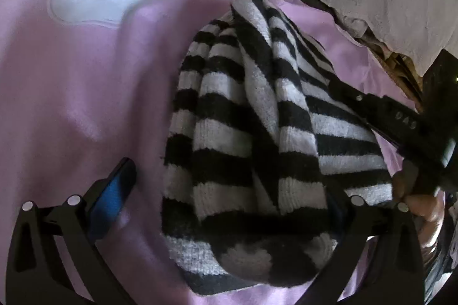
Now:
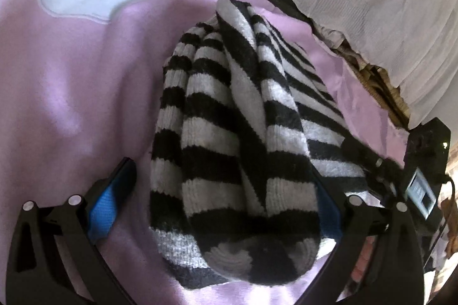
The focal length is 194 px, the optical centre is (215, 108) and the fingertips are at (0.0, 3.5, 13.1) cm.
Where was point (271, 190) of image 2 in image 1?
[284, 190]
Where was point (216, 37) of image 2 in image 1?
[231, 32]
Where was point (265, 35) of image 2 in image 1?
[281, 30]
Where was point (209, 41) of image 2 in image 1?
[224, 38]
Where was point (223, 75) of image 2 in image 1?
[237, 72]
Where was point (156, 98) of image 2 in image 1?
[171, 102]
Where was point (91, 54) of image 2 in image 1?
[105, 61]
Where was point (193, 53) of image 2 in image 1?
[206, 52]
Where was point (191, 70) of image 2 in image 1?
[204, 69]
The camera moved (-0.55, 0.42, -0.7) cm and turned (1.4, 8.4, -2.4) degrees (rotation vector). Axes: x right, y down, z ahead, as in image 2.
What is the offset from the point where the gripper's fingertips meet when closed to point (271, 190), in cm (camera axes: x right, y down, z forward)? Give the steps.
Match in image 1: (284, 190)
Lens distortion: too large to triangulate
Depth by eye ~ 7.1 cm
Right of the camera ~ 2.3 cm
Down from the camera ~ 3.3 cm
From the fingertips = (right, down, depth) - fingertips = (2.3, 3.3, 7.1) - (0.0, 3.5, 13.1) = (2.3, -0.2, -6.0) cm
Between the fingers? no
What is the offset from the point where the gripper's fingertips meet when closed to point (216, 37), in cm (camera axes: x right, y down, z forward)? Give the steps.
Match in image 1: (231, 32)
Lens distortion: too large to triangulate
Depth by eye ~ 13.5 cm
Right of the camera ~ 0.1 cm
Down from the camera ~ -5.2 cm
From the fingertips = (right, down, depth) - fingertips = (0.1, -5.2, 13.5) - (0.0, 3.5, 13.1) = (0.1, -8.7, 0.4) cm
Between the fingers? no
